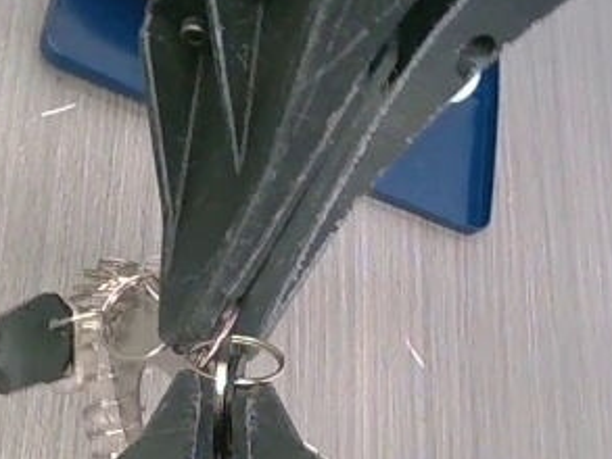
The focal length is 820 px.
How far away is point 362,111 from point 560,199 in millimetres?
594

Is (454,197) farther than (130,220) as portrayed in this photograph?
Yes

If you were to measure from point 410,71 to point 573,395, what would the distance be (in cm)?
55.4

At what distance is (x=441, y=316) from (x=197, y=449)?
52.0 centimetres

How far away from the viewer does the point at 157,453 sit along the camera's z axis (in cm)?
9.8

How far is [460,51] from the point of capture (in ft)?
0.526

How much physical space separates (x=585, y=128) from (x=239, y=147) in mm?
659

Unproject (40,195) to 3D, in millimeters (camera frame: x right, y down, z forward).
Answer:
(-156, -20, 472)

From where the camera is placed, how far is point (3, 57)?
1.594ft

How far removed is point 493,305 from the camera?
0.637 m

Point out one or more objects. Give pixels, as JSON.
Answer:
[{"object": "black-headed key", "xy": [17, 347]}]

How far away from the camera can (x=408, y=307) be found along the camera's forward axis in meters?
0.592

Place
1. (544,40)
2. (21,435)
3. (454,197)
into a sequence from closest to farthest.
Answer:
(21,435) < (454,197) < (544,40)

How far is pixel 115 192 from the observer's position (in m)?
0.498

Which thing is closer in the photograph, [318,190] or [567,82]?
[318,190]

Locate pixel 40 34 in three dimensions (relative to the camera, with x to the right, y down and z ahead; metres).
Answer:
(-0.164, -0.120, 0.502)

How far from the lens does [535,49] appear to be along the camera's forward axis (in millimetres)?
760

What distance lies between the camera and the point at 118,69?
52.2cm
